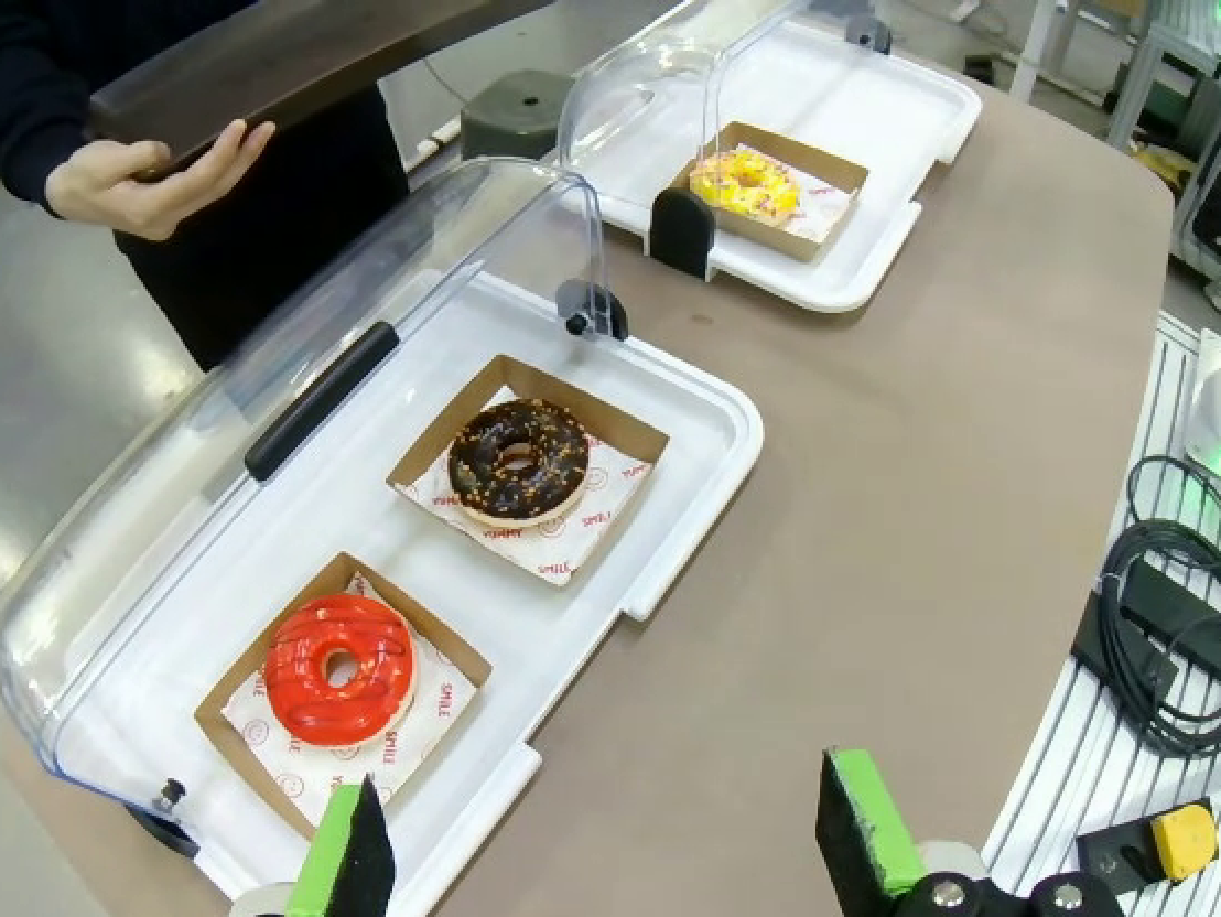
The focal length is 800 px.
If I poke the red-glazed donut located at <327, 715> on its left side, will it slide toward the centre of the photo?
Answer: Yes.
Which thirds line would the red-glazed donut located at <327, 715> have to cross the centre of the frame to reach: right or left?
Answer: Right.
